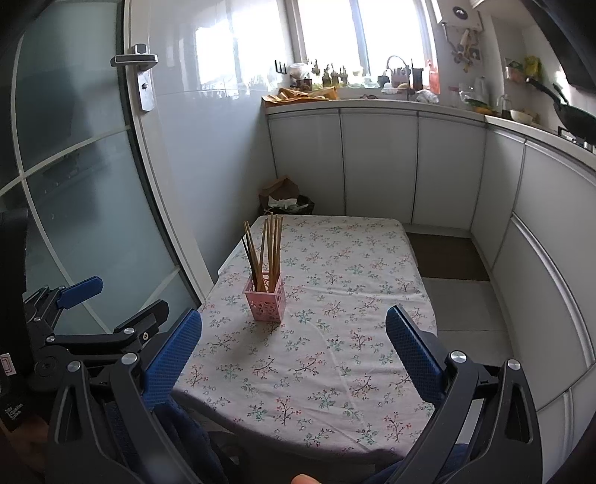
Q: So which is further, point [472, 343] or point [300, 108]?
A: Point [300, 108].
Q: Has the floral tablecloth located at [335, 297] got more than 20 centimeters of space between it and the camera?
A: Yes.
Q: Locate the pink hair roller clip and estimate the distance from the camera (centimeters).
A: I don't see the pink hair roller clip anywhere in the frame.
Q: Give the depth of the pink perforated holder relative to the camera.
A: About 48.8 centimeters.
